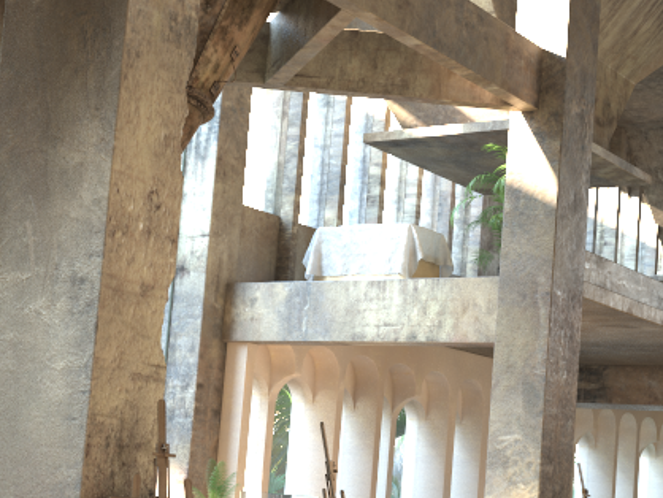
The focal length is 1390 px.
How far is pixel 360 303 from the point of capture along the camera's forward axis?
15.8 meters

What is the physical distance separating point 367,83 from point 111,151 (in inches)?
258

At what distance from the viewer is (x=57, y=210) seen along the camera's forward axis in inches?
328

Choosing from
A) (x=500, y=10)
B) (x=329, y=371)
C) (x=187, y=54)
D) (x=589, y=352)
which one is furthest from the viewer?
(x=589, y=352)

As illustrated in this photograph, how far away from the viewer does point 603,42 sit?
19.3 m

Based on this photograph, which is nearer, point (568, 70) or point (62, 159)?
point (62, 159)

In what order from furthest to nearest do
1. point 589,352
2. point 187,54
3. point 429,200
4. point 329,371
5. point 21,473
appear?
point 429,200
point 589,352
point 329,371
point 187,54
point 21,473

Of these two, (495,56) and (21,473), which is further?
(495,56)

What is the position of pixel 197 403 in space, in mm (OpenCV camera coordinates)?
(-1596, 1844, 16493)

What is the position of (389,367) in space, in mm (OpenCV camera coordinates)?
(805, 1650, 19335)

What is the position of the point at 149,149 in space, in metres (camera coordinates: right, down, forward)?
(-1.09, -0.59, 8.40)

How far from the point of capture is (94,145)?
8259 mm

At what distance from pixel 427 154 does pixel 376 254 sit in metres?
2.60

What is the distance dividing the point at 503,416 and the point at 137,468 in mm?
6553

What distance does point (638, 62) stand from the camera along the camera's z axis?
20.2m

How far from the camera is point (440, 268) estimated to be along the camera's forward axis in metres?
16.9

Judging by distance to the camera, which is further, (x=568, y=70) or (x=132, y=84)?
(x=568, y=70)

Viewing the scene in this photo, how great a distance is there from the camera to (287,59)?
1354 centimetres

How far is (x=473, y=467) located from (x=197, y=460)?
627 cm

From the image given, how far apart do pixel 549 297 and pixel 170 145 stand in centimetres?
642

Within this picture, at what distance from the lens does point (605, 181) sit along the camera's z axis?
19.4 m

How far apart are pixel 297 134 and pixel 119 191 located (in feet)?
33.1

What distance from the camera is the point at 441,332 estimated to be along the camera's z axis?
1513 cm
